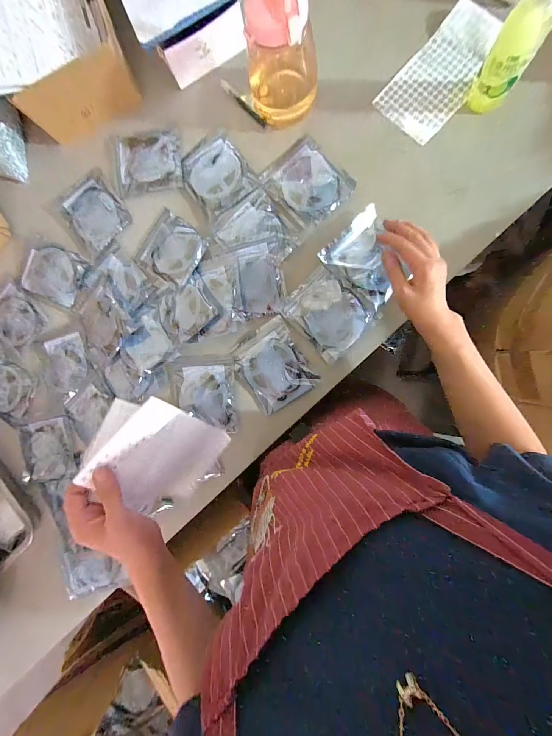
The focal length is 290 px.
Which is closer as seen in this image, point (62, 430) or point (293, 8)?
point (293, 8)

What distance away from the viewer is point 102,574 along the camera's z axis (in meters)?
0.576

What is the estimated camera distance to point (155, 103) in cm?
59.1

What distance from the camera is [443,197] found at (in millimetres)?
536

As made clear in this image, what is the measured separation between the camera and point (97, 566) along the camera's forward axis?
58.8 centimetres

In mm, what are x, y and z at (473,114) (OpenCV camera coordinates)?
(344, -443, 509)

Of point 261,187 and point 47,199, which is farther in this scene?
point 47,199

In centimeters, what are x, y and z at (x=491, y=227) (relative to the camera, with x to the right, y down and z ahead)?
(38.2, -24.9, 51.8)

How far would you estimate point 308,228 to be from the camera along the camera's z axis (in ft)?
1.782

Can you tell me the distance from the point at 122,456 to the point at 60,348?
400 millimetres

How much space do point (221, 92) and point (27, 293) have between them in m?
0.576

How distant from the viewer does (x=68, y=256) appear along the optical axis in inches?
23.83

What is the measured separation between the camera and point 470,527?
18.7cm

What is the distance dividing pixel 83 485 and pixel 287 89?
0.687 metres

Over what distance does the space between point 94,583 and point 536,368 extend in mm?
905

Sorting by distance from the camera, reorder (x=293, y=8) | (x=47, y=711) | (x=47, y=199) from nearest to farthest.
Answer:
1. (x=293, y=8)
2. (x=47, y=199)
3. (x=47, y=711)

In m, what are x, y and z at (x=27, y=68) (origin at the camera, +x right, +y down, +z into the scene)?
(-0.458, -0.552, 0.538)

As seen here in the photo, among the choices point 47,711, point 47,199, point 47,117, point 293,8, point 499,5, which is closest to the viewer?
point 293,8

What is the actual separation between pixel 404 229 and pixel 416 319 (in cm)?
12.7

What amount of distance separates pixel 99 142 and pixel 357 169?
53.8 cm

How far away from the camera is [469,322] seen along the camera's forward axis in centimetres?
61.3

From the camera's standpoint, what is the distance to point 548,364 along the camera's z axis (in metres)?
0.462

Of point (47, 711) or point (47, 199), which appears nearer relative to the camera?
point (47, 199)
